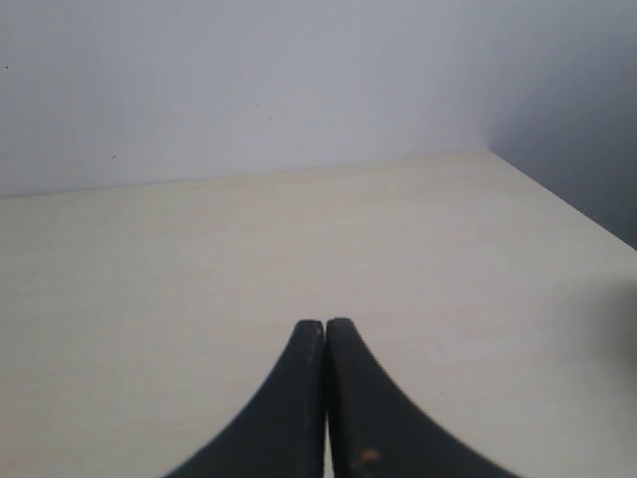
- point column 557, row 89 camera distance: 0.720 meters
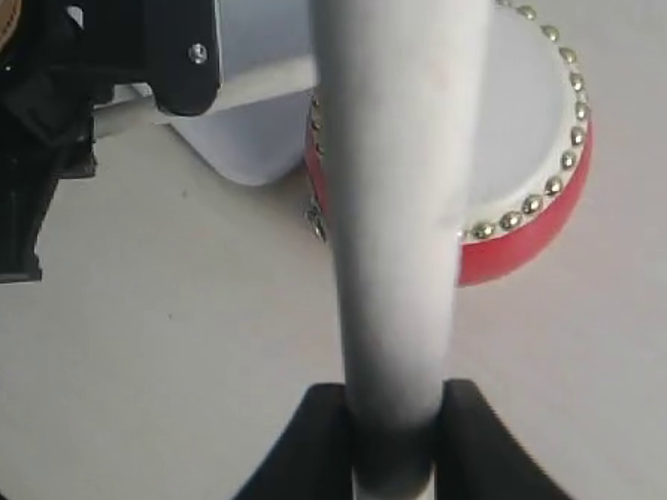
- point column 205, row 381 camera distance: 0.406 meters
